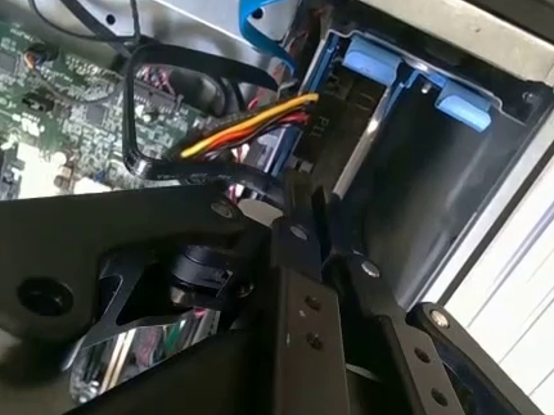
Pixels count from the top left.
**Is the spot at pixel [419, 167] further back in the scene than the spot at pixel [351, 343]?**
Yes.

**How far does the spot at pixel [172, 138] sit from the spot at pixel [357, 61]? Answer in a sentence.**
The direct distance between the spot at pixel [357, 61] and the spot at pixel [172, 138] works out to 18.6 cm.

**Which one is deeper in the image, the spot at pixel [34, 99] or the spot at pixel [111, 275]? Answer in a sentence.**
Checking the spot at pixel [111, 275] against the spot at pixel [34, 99], the farther from the camera turns out to be the spot at pixel [34, 99].

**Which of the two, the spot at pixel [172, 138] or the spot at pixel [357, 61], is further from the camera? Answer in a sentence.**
Ranking the spot at pixel [172, 138] and the spot at pixel [357, 61] by depth, the farther comes out as the spot at pixel [172, 138].

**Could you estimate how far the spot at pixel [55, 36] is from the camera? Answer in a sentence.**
Along the camera's viewing axis, the spot at pixel [55, 36] is 30.5 cm out.

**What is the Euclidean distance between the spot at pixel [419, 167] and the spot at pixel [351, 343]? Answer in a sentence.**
The Euclidean distance from the spot at pixel [419, 167] to the spot at pixel [351, 343] measures 16.0 cm.

